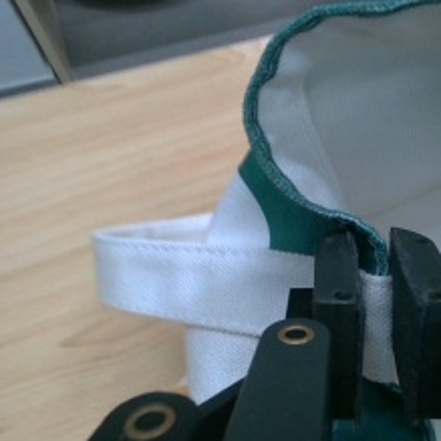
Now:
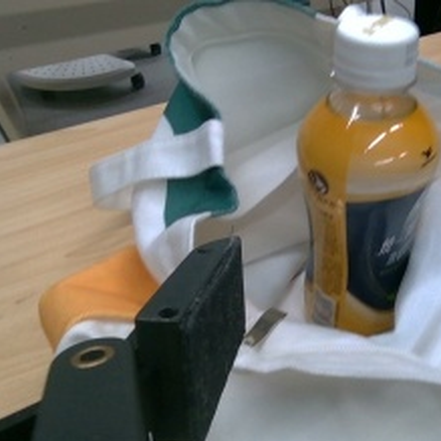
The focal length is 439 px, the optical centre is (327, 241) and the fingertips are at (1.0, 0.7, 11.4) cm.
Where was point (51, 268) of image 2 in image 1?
[35, 372]
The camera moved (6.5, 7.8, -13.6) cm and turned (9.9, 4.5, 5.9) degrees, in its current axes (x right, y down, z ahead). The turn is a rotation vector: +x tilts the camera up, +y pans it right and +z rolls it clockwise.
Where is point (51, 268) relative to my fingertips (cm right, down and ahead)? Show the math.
In image 1: (35, 372)
Lens distortion: small
Corrected for the turn = (35, 372) rotated by (-9.9, -4.5, -5.9) degrees = (-23, 508)
Shift in y = 508 - 268 = 240 px
Pixels from centre = 508 - 241 = 267 px
Depth = (focal length · move down - pixels from centre · move ahead) / shift = (439 · 7.8 - 267 · (-13.6)) / 240 = (3424.2 - (-3631.2)) / 240 = 7055.4 / 240 = 29.4 cm
Right of the camera ≈ -18.7 cm
Down from the camera ≈ 1.8 cm
From the fingertips = (right, down, depth) - fingertips = (-18.7, 1.8, 29.4) - (1.0, 0.7, 11.4) = (-19.7, 1.1, 18.0) cm
Between the fingers? no
